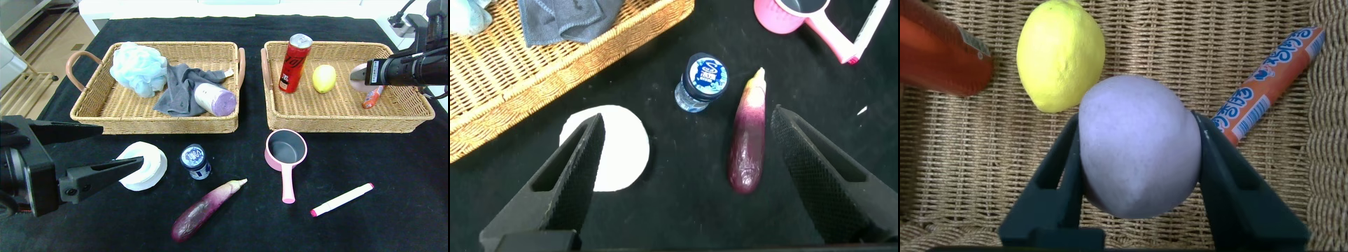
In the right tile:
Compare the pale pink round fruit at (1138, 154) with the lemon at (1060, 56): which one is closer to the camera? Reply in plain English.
The pale pink round fruit is closer.
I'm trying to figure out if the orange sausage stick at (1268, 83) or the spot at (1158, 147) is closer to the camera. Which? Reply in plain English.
The spot at (1158, 147) is the nearer one.
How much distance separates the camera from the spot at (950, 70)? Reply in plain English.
It's about 17.0 cm away.
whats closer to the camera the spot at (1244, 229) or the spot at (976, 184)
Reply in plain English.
The spot at (1244, 229) sits closer.
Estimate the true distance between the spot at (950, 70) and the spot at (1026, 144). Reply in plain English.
Around 8.3 cm.
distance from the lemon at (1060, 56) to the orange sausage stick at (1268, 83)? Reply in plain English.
Approximately 16.3 cm.
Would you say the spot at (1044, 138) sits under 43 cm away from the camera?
yes
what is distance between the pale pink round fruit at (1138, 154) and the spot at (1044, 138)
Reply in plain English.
Around 14.6 cm, point to point.
